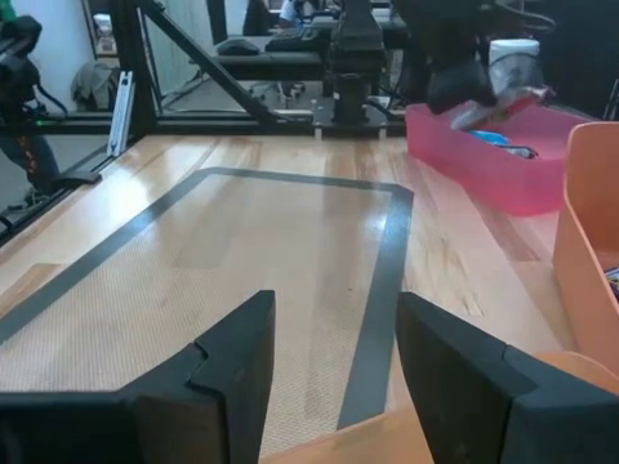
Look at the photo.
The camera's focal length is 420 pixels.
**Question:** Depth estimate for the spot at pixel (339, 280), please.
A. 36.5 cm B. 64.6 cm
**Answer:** A. 36.5 cm

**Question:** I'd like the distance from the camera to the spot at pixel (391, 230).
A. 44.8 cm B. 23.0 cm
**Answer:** A. 44.8 cm

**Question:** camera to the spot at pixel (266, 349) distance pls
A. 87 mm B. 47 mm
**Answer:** A. 87 mm

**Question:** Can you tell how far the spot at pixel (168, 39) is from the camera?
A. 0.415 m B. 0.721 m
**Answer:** B. 0.721 m

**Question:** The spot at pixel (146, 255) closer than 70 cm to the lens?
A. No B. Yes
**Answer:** B. Yes

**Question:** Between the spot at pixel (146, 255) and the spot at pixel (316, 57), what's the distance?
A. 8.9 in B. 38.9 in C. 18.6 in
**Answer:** B. 38.9 in

